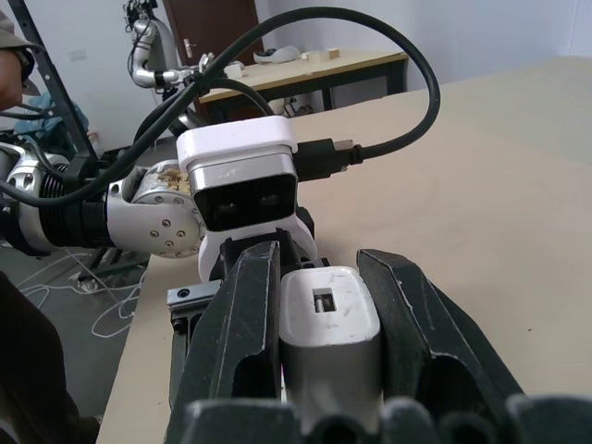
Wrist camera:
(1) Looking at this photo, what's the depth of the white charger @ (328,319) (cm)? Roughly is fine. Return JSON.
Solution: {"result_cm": 8}
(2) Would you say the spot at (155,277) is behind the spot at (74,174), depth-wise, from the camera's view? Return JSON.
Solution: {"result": true}
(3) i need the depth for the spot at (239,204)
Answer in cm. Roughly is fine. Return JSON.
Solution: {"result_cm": 15}
